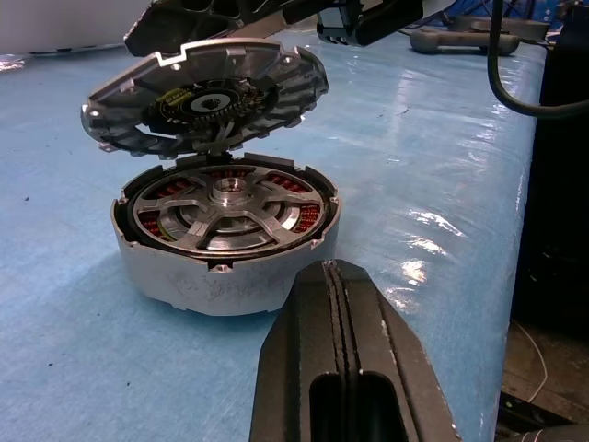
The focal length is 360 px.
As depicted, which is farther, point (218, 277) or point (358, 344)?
point (218, 277)

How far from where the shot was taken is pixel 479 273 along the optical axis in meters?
0.174

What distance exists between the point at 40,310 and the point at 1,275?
3.3 centimetres

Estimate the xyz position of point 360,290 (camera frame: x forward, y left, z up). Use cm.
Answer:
(7.8, -1.4, -1.4)

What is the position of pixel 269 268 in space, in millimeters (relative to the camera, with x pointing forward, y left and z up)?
(119, 8, -15)

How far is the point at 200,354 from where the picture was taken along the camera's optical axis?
0.130 metres

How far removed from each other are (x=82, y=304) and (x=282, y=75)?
0.119 meters

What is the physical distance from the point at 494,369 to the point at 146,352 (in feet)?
0.414

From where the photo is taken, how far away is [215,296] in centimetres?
12.0

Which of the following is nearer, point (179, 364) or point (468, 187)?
point (179, 364)

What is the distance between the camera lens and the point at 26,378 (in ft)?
0.390

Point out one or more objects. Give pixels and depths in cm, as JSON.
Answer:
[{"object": "lid", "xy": [204, 91], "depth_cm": 11.7}, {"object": "spoked rotor", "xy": [222, 208], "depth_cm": 14.5}, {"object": "housing", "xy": [225, 241], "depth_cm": 12.8}]

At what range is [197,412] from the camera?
0.113m

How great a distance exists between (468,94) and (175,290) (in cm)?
40.7

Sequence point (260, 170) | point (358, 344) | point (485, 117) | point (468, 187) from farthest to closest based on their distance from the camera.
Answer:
1. point (485, 117)
2. point (468, 187)
3. point (260, 170)
4. point (358, 344)

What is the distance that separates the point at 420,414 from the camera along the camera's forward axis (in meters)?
0.056

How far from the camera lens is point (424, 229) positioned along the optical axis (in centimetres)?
19.8

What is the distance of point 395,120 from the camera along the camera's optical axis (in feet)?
1.089
